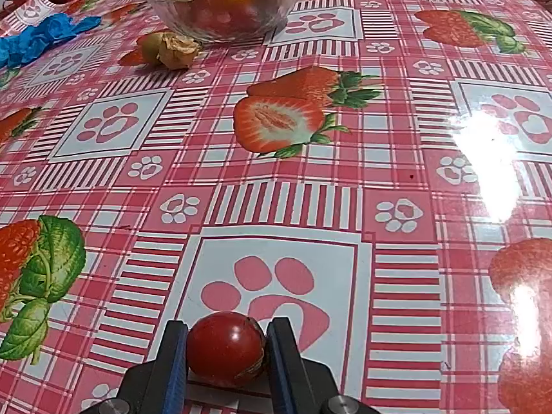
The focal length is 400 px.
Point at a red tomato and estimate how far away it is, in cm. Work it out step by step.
Position in the image: (225, 341)
Endpoints: (225, 311), (225, 387)
Size in pixels = 387 - 311 = 76 px
True size ≈ 2.3 cm
Depth = focal length × true size / size in pixels = 400 × 2.3 / 76 = 12.1 cm
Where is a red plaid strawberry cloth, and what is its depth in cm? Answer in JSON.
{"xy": [500, 129], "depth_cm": 16.2}
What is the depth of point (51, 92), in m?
0.318
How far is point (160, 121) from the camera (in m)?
0.234
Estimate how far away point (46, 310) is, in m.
0.163
